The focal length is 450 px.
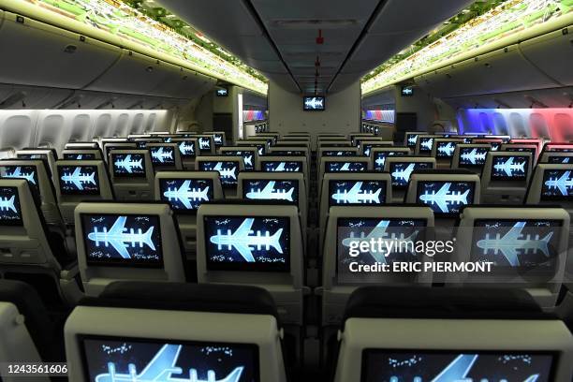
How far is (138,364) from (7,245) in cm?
390

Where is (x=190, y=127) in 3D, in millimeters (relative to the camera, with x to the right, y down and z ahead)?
(-5749, -3786, 27250)

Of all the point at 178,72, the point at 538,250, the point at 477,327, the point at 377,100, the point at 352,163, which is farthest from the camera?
the point at 377,100

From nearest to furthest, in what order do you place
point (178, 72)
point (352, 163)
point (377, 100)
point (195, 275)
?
point (195, 275) → point (352, 163) → point (178, 72) → point (377, 100)

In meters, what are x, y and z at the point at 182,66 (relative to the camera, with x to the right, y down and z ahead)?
(-3.55, -4.22, 15.48)

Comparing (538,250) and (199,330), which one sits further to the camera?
(538,250)

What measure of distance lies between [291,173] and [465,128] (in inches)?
876

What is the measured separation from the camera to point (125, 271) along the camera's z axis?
3596 millimetres

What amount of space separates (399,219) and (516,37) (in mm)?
8131

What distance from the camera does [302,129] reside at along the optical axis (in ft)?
70.1

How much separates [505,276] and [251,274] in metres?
1.89

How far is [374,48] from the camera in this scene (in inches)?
287

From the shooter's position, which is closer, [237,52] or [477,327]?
[477,327]

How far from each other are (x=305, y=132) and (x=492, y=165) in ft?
44.9

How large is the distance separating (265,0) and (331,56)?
4.54 meters

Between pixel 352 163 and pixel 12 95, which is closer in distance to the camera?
pixel 352 163

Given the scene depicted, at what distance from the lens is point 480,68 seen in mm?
13211

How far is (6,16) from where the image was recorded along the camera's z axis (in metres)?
6.19

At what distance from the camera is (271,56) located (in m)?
8.45

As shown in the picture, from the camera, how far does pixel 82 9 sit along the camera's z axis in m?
8.55

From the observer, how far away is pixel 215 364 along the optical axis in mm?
1360

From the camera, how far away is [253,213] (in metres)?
3.20

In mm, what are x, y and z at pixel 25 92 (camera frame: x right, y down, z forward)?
(-5544, -2100, 9672)
